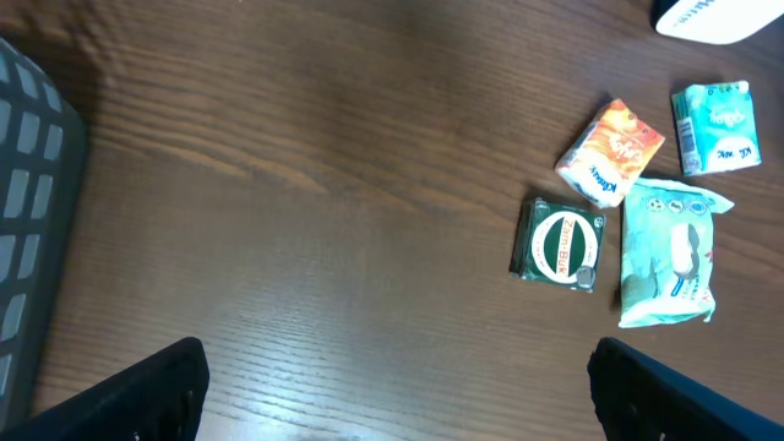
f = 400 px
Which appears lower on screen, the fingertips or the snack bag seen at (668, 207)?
the fingertips

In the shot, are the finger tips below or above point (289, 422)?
above

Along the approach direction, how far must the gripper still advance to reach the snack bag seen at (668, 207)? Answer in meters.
0.22 m

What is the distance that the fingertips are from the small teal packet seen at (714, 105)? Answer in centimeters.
38 cm

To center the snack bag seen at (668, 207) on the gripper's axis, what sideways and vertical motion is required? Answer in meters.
right 0.22 m and down 0.06 m

